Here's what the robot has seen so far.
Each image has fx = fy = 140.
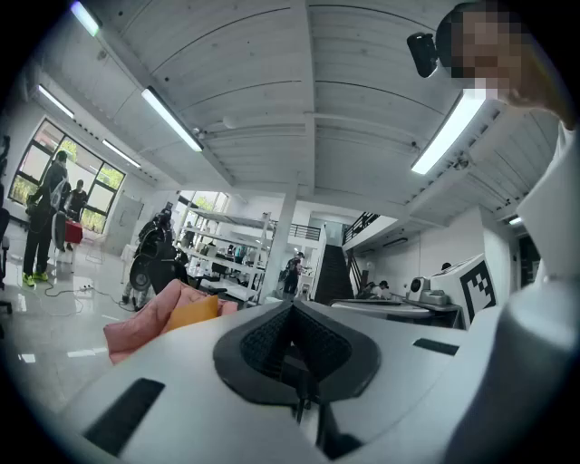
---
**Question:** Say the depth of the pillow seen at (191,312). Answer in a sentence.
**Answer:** The pillow seen at (191,312) lies at roughly 2.5 feet from the camera.

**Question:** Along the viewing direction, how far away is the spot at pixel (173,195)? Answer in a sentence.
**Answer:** The spot at pixel (173,195) lies at roughly 15.3 feet from the camera.

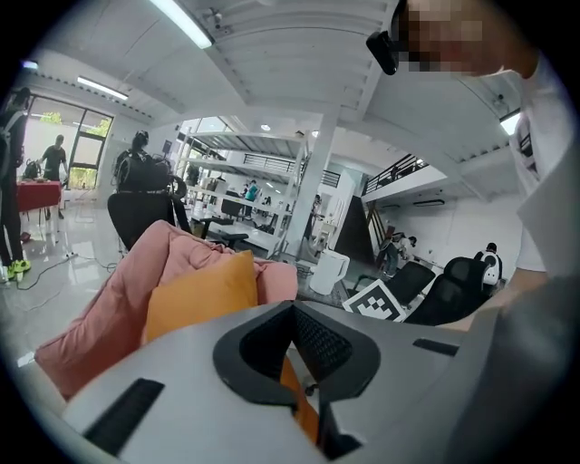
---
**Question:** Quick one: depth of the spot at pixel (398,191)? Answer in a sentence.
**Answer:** The estimated depth of the spot at pixel (398,191) from the camera is 11.3 feet.

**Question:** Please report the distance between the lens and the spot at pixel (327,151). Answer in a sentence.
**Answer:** The spot at pixel (327,151) lies at roughly 5.8 feet from the camera.

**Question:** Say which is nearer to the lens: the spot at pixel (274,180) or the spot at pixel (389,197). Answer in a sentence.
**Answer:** For the spot at pixel (274,180) versus the spot at pixel (389,197), closer to the camera is the spot at pixel (274,180).

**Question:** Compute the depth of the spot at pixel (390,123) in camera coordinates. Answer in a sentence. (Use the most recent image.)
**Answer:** The distance between the lens and the spot at pixel (390,123) is 5.0 feet.

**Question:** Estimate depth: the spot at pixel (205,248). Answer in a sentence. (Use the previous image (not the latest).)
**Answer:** The estimated depth of the spot at pixel (205,248) from the camera is 7.7 feet.

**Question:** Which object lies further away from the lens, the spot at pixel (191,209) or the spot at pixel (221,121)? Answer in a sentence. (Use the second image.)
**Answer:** In terms of distance to the camera, between the spot at pixel (191,209) and the spot at pixel (221,121) the larger belongs to the spot at pixel (221,121).

